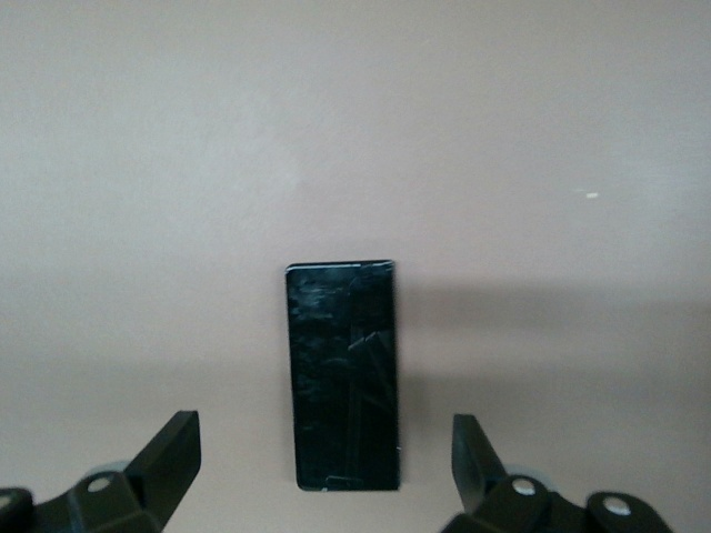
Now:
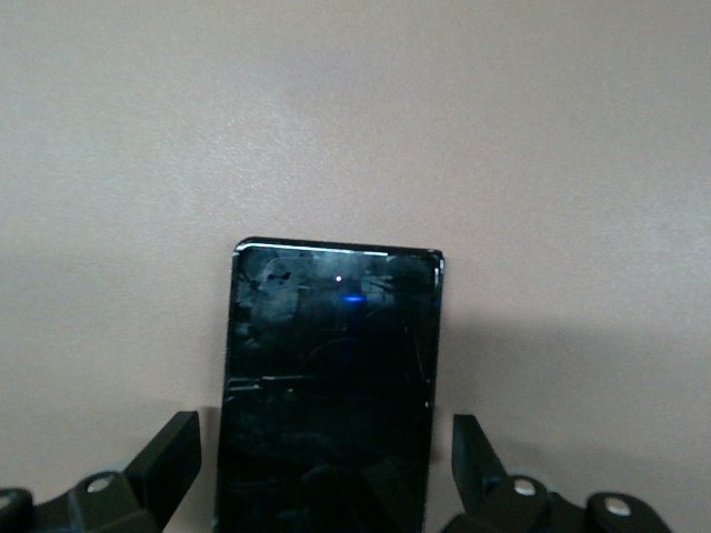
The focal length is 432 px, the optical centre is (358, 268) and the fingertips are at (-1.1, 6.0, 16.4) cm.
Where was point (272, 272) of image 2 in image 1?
[306, 280]
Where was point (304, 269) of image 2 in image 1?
[322, 276]
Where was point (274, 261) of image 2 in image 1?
[307, 274]
